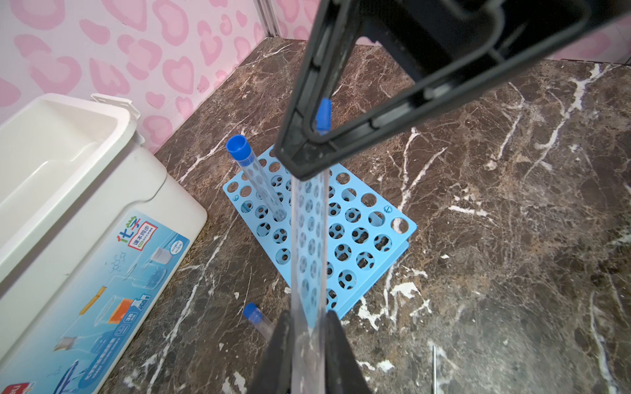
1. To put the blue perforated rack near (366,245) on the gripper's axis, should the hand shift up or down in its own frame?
Down.
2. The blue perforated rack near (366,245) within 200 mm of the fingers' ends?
Yes.
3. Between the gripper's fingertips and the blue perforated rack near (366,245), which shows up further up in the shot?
The blue perforated rack near (366,245).
